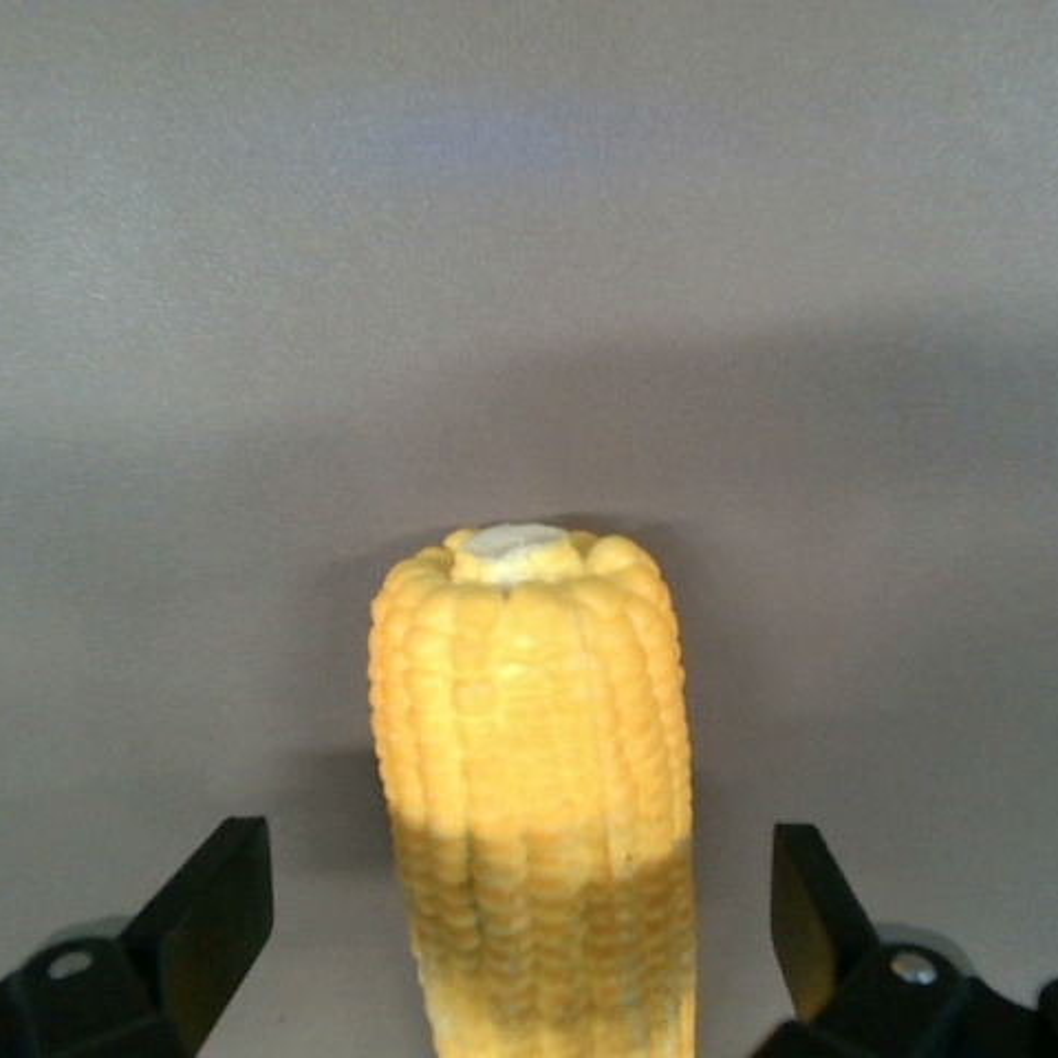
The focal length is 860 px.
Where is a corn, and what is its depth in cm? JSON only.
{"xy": [532, 772], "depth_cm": 12.3}
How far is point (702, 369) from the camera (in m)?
0.15
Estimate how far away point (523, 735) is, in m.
0.12
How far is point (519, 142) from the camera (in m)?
0.14
